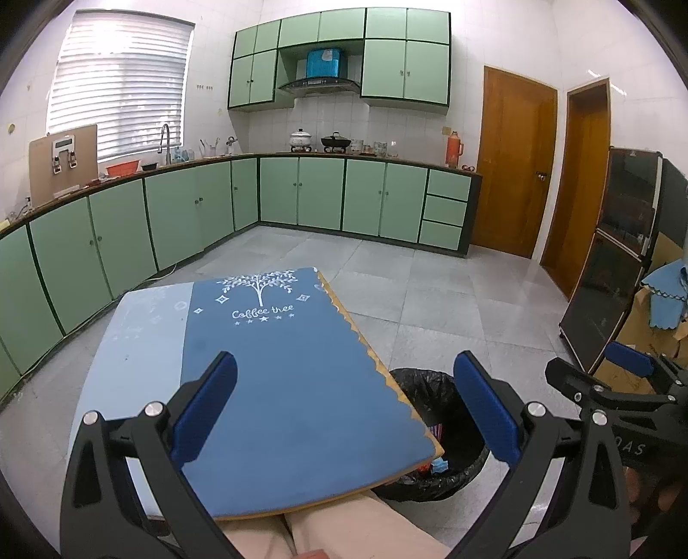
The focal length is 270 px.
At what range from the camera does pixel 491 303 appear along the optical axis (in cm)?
162.7

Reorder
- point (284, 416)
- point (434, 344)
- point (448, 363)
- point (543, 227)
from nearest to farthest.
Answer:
point (284, 416), point (448, 363), point (434, 344), point (543, 227)

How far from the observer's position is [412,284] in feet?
5.924

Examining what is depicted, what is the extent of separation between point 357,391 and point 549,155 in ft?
10.299

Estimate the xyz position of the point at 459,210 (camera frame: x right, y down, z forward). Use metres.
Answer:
(0.998, -0.631, 2.113)

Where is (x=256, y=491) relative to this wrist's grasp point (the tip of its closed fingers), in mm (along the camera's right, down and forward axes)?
(-103, 207, 91)

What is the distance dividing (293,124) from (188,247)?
191.8 cm

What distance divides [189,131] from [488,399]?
2.943 meters

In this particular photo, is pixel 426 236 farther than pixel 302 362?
Yes

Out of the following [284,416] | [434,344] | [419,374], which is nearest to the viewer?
[284,416]

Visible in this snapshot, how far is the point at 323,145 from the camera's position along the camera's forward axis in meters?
2.657

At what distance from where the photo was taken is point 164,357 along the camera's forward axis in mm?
385

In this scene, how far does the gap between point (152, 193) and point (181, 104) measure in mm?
1210

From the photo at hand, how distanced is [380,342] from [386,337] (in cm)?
4.7

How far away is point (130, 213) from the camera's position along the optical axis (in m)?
1.229

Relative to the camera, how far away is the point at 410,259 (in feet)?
7.222

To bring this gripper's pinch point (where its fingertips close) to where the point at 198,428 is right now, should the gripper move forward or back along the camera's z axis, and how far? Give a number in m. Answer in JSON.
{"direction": "back", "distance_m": 0.059}

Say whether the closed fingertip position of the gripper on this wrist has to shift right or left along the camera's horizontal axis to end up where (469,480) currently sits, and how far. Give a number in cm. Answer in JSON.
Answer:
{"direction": "right", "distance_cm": 27.2}

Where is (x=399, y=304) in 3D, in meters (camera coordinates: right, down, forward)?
(0.323, 0.132, 1.574)

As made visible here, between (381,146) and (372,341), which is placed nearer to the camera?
(372,341)

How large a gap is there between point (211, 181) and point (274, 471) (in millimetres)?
2227

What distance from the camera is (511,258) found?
2.463 metres

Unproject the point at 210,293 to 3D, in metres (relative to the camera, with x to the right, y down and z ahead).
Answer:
(-0.328, 0.026, 0.582)

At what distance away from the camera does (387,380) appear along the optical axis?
0.411m

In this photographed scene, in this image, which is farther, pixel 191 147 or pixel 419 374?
pixel 191 147

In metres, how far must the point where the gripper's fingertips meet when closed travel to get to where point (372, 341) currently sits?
1.165

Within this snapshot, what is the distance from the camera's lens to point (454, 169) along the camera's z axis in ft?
6.498
